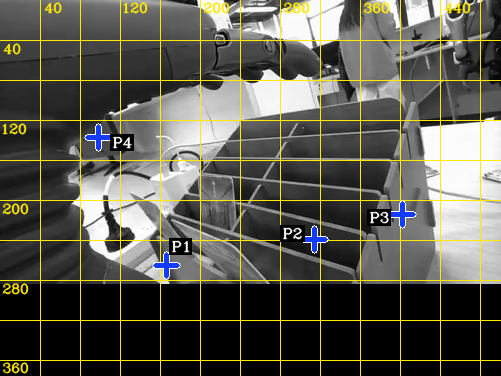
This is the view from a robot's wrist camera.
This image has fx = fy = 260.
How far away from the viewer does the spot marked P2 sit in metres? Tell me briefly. Around 0.163 metres.
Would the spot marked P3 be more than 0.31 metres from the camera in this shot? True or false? false
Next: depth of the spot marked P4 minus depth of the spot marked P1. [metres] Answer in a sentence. It's 0.888 metres farther away.
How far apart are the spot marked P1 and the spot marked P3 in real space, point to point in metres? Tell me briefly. Around 0.222 metres, point to point.
